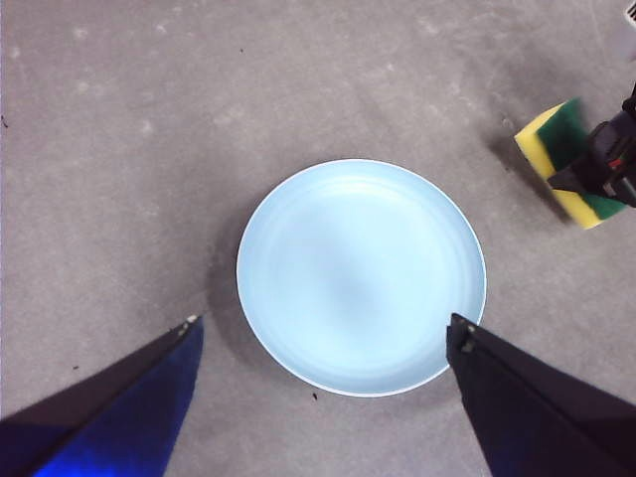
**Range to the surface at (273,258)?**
383 millimeters.

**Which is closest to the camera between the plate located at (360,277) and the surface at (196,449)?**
The surface at (196,449).

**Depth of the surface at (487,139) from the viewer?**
453 millimeters.

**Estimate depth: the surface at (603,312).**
389 millimeters.

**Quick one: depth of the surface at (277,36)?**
491 millimeters.

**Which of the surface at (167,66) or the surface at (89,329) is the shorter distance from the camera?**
The surface at (89,329).

